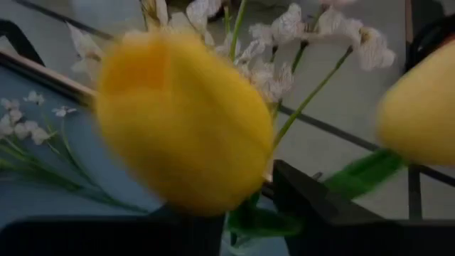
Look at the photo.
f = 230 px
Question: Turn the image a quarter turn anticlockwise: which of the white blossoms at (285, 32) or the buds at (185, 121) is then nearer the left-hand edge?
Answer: the white blossoms

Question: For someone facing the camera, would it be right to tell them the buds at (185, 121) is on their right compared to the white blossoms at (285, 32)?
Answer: yes

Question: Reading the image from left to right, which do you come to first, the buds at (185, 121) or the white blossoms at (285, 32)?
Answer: the buds

